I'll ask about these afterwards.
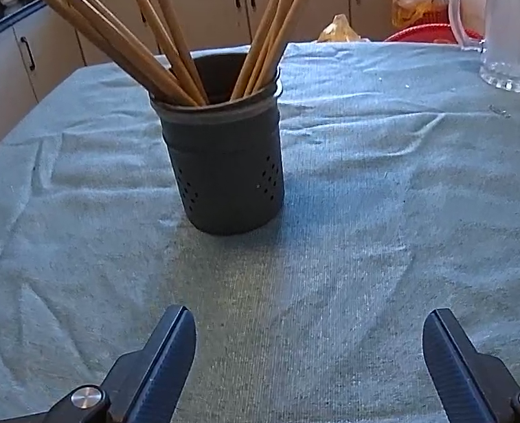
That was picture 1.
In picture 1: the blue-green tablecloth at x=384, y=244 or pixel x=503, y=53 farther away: Pixel x=503, y=53
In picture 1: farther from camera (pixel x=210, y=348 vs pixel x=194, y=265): Pixel x=194, y=265
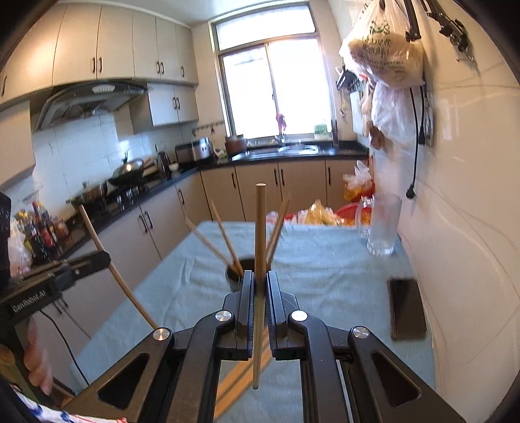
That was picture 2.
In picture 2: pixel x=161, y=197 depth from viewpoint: 1304 mm
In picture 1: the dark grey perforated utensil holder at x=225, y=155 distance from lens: 246 mm
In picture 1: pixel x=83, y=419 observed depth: 69 mm
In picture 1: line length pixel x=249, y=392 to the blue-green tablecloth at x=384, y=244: 129 mm
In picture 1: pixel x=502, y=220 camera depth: 262 mm
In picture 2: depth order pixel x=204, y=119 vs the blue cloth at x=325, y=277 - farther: Pixel x=204, y=119
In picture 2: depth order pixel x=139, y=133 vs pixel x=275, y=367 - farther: Pixel x=139, y=133
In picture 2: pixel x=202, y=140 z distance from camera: 1684 mm
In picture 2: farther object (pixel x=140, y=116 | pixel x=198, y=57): Pixel x=198, y=57
